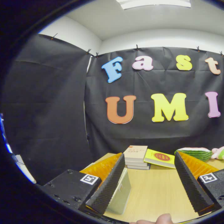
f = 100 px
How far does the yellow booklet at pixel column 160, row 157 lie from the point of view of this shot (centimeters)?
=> Approx. 55.7 cm
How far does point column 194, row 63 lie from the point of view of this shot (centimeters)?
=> Approx. 69.4 cm
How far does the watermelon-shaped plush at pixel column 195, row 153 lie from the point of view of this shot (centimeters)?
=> Approx. 44.7 cm
